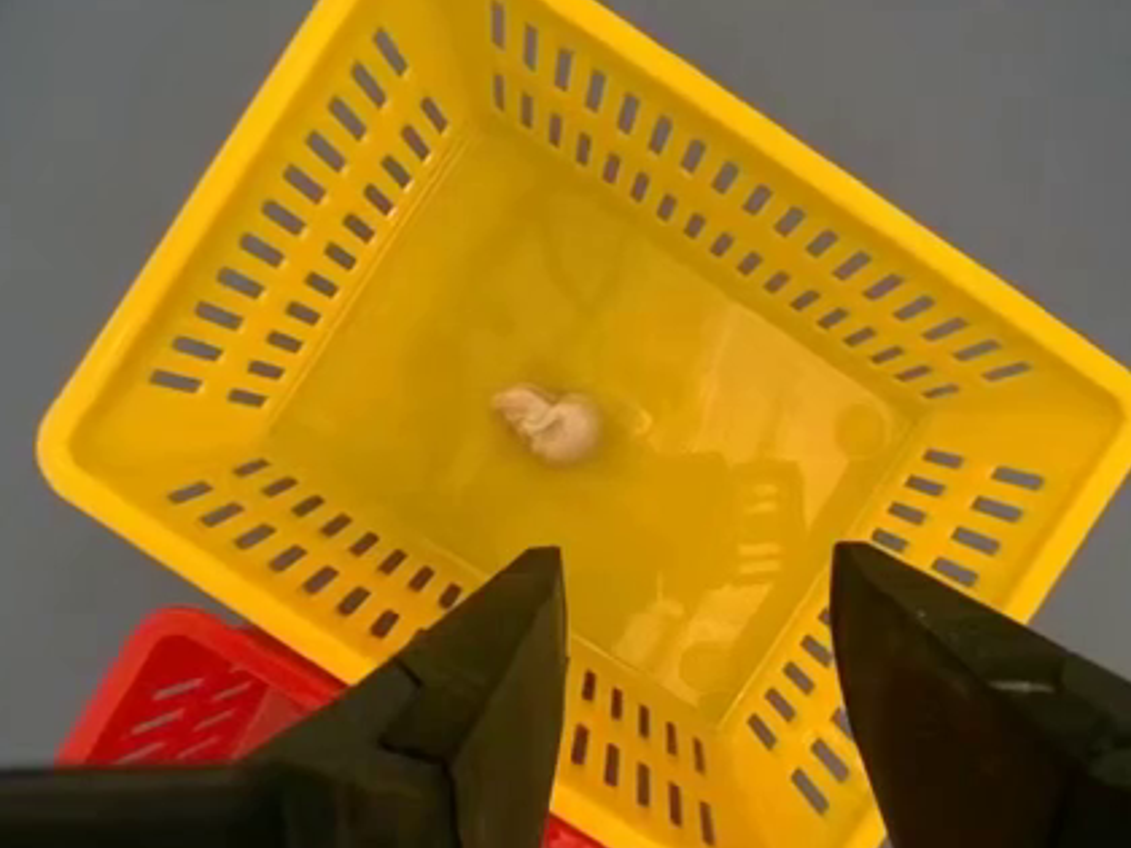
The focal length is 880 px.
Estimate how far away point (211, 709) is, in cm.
17.8
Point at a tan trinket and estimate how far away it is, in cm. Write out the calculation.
Location: (547, 424)
Opposite edges: (503, 419), (599, 435)
Size in the image = √((599 − 503)² + (435 − 419)²) = 97 px
Physical size ≈ 2.1 cm
Depth = focal length × physical size / size in the image = 880 × 2.1 / 97 = 19.1 cm
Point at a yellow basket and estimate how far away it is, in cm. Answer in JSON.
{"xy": [561, 372], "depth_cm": 19.8}
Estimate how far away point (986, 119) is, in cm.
20.8
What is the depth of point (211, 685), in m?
0.17
